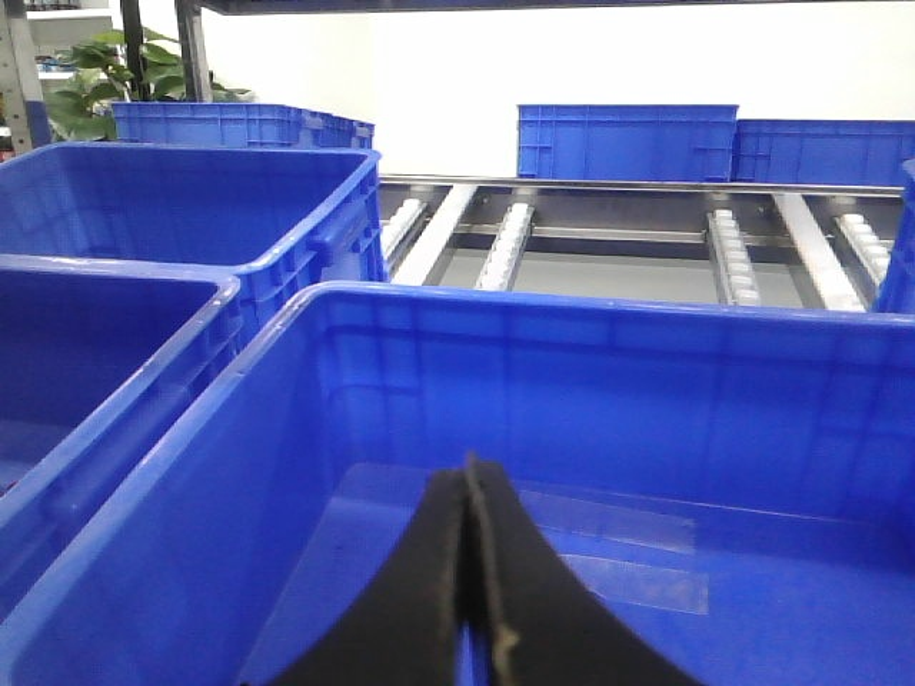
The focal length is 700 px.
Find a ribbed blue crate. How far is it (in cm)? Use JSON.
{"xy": [566, 142], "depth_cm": 149.2}
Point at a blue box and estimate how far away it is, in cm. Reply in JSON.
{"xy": [109, 346], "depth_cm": 56.7}
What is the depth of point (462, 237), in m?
1.111
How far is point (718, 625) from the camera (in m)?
0.436
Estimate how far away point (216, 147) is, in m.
0.838
